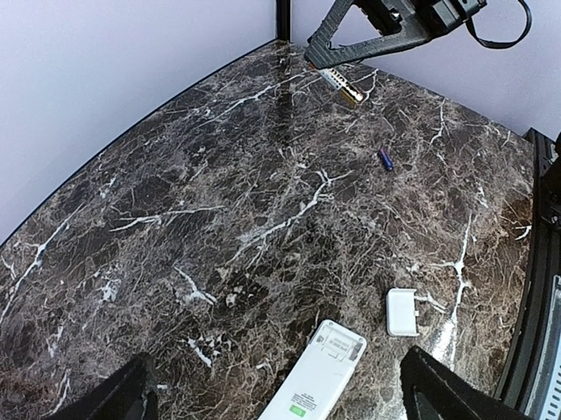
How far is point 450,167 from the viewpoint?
43.9cm

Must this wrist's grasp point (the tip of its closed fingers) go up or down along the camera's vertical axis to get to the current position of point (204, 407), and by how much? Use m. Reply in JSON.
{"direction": "down", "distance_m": 0.146}

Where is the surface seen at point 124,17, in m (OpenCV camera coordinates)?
(-0.267, -0.348, 0.418)

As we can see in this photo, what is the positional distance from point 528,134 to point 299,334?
0.707 m

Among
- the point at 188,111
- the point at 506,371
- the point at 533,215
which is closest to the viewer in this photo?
the point at 506,371

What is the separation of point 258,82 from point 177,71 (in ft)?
0.588

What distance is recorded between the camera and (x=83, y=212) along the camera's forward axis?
408 mm

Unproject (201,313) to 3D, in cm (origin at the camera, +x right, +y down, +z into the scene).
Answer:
(-8.1, 11.5, 31.8)

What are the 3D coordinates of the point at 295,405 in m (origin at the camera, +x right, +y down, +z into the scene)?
(0.022, 0.184, 0.243)

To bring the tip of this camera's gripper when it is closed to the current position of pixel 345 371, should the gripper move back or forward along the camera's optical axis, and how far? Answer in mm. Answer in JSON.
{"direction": "forward", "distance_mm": 168}

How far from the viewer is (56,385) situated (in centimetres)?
25.5

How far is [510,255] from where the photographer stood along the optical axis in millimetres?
339

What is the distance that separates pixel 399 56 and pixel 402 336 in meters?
0.655

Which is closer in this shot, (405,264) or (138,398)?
(138,398)

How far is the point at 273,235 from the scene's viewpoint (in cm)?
37.6

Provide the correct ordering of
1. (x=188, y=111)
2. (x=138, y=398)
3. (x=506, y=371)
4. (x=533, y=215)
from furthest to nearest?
(x=188, y=111), (x=533, y=215), (x=506, y=371), (x=138, y=398)

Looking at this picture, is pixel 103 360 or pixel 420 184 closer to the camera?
pixel 103 360

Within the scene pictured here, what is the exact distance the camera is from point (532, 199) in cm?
39.6

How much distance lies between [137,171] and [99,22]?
10.98 inches

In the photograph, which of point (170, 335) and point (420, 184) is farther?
point (420, 184)

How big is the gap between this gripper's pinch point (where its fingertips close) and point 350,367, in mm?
210

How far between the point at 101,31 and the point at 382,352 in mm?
631

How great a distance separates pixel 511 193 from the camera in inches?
15.92

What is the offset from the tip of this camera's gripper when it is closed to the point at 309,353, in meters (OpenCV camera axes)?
(0.034, 0.087, 0.182)

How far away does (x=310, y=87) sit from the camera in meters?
0.578

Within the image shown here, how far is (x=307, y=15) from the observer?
725 millimetres

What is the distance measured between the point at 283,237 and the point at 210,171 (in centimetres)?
15.8
